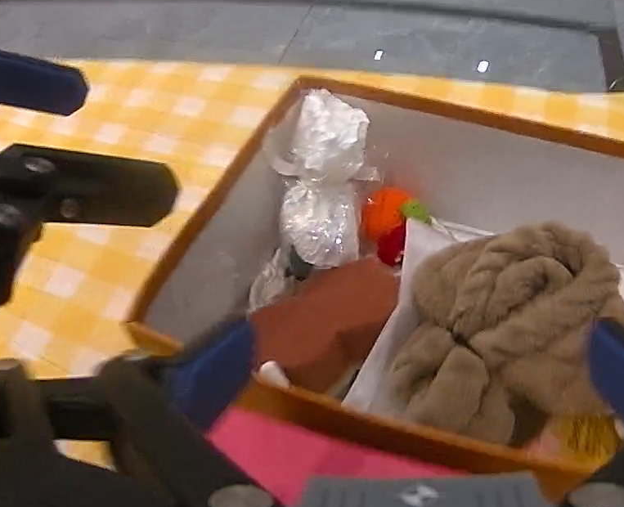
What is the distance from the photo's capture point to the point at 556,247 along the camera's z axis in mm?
285

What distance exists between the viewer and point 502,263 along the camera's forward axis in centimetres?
28.8

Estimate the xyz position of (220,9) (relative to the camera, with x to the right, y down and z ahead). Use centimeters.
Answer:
(-25.6, -62.3, 149.9)

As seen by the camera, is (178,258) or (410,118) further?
(410,118)

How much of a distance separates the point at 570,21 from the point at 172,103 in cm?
116.2

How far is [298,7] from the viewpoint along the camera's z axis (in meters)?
1.46

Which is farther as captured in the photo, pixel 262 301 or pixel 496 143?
pixel 262 301

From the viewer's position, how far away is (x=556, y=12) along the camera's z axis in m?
1.36

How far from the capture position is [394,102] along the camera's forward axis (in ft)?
1.22

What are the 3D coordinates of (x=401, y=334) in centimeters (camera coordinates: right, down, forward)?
(4.5, 4.2, 30.9)

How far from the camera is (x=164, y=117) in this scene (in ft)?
1.82

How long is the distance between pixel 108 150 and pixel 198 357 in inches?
18.00

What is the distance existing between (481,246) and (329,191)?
0.10m

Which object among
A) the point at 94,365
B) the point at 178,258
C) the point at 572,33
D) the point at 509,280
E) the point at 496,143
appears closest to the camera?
the point at 509,280

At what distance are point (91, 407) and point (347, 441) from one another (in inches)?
6.93

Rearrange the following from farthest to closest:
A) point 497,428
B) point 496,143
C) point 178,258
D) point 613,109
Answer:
1. point 613,109
2. point 496,143
3. point 178,258
4. point 497,428

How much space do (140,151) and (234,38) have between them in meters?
0.97

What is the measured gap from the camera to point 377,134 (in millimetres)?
397

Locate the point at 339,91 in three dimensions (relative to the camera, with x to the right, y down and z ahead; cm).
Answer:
(1.6, -10.3, 38.3)

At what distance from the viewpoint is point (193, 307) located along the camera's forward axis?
1.099 feet

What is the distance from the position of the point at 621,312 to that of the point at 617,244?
0.470 ft

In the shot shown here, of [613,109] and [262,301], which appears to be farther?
[613,109]

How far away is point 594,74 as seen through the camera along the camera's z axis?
119.3cm
